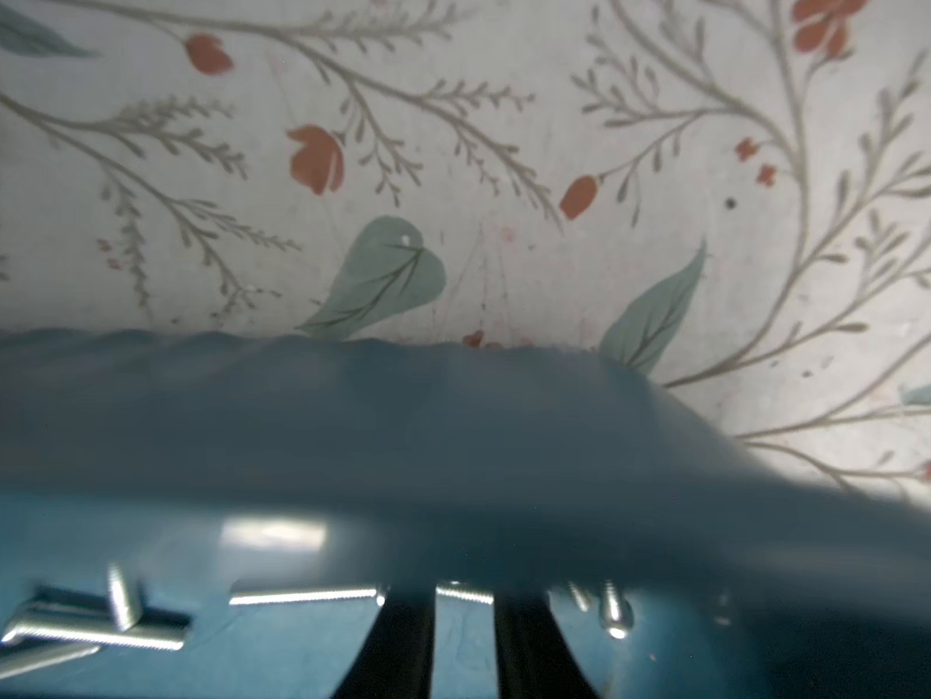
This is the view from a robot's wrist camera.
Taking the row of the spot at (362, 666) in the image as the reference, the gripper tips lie above it.
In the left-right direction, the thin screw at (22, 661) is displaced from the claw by 12.6 centimeters left.
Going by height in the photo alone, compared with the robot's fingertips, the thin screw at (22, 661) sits lower.
